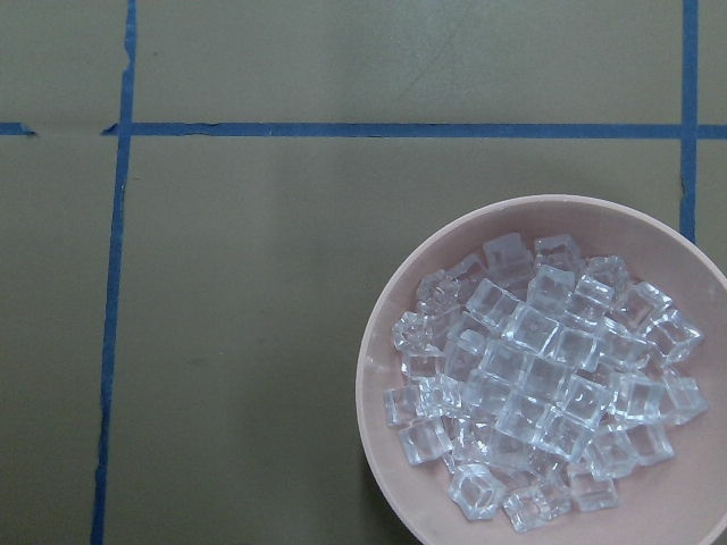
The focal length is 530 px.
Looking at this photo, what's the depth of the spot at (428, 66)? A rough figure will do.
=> ~376 millimetres.
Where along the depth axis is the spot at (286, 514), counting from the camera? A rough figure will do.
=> ~371 millimetres.
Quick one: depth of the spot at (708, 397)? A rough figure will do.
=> ~290 millimetres.
